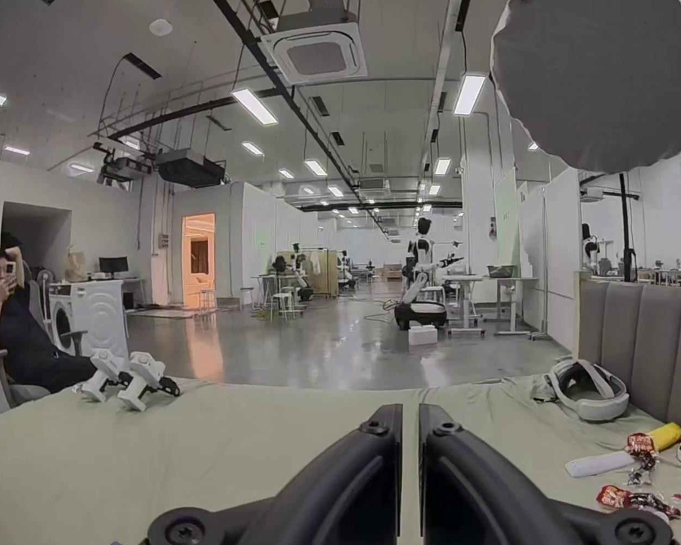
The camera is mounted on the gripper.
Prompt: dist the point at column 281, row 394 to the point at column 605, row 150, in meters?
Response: The distance is about 1.479 meters.

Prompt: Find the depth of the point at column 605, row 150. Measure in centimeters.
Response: Maybe 79.6 centimeters.

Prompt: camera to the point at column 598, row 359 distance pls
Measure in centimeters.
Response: Roughly 73.2 centimeters from the viewpoint.

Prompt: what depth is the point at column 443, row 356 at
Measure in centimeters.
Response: Estimated at 292.4 centimeters.

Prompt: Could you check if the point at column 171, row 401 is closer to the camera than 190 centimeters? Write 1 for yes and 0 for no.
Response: 1

